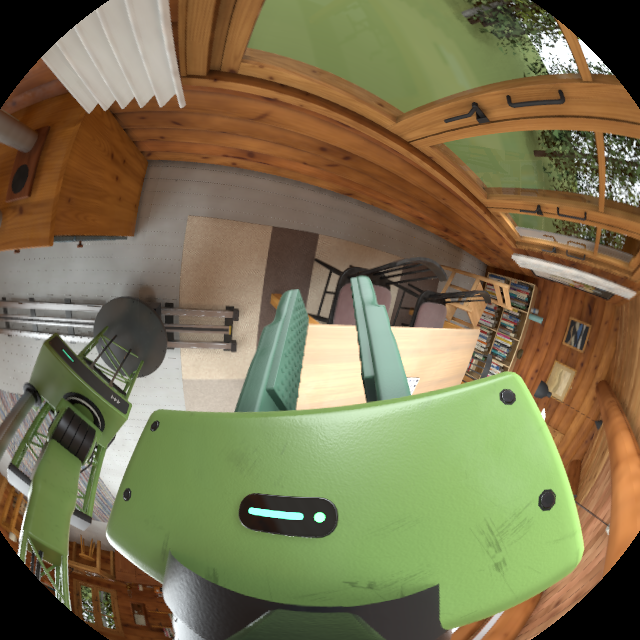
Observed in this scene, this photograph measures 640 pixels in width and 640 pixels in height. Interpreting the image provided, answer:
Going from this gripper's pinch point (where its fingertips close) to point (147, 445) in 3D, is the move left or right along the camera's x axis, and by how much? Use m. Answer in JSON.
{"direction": "left", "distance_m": 0.056}

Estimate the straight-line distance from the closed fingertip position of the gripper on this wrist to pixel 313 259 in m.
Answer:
1.510

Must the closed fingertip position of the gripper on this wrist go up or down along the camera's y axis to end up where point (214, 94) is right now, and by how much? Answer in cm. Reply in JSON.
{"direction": "up", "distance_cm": 69.9}

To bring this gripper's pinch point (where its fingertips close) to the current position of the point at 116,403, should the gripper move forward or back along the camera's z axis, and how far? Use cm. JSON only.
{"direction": "forward", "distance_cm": 32.9}

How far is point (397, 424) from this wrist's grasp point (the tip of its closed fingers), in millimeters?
112

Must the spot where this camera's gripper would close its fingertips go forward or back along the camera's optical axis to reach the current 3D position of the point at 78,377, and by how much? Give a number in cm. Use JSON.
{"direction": "forward", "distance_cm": 23.5}

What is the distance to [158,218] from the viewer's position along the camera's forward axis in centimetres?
106.5

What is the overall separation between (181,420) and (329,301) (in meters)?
1.721

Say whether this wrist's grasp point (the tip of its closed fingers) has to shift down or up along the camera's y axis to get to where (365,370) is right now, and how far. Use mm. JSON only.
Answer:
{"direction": "down", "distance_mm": 36}

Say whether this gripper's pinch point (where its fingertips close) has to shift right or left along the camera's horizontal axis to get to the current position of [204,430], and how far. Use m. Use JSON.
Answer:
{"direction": "left", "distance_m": 0.035}

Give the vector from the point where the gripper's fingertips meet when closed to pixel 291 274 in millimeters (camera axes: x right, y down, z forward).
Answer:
(-202, -294, 1419)

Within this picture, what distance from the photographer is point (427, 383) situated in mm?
1417

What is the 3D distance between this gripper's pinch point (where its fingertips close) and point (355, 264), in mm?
1688

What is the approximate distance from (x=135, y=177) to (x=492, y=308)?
373.1 cm

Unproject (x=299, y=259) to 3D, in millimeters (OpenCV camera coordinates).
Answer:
(-141, -418, 1553)

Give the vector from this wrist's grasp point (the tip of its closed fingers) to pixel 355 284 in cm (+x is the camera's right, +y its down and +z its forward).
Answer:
(1.3, 0.2, -2.7)

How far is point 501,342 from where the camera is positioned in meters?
2.318

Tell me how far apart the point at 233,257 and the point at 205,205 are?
1.270ft

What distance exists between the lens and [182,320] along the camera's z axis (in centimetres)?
132.6

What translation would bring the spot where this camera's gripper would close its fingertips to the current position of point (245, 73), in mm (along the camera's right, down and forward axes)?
(-206, -643, 195)
